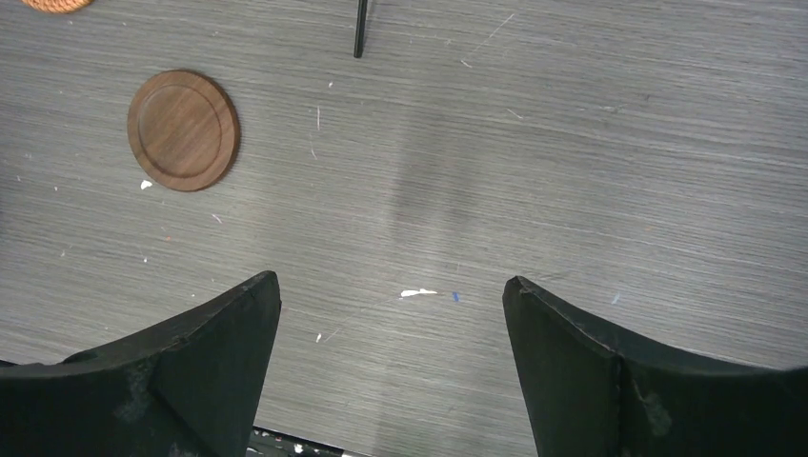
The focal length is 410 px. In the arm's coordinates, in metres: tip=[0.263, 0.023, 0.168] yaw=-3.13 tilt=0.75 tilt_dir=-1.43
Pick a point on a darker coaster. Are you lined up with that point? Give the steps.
Darker coaster: at (184, 129)
Where the gripper would land, going straight down: (420, 229)
Offset right in the picture ≈ -0.179 m
Offset up in the picture ≈ 0.075 m
Picture right, in the arm's axes = (cos(yaw), sin(yaw)) = (cos(-3.13), sin(-3.13)) = (-1.000, -0.012)
Picture up, in the arm's axes = (-sin(yaw), cos(yaw)) = (0.012, -1.000)
Move = offset right × picture right + offset up × picture up = -0.179 × (-1.000, -0.012) + 0.075 × (0.012, -1.000) = (0.180, -0.073) m
New position = tip + move = (0.263, 0.023) + (0.180, -0.073) = (0.443, -0.050) m
Distance to move = √(0.180² + (-0.073)²) = 0.194 m
Lined up (within 0.02 m)? 0.194 ≥ 0.02, so no
